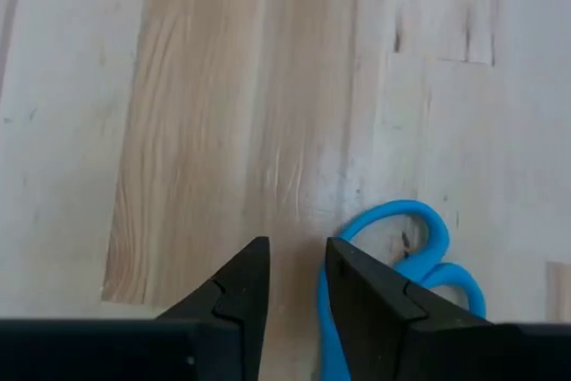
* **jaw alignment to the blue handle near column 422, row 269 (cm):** right by 4, then down by 1
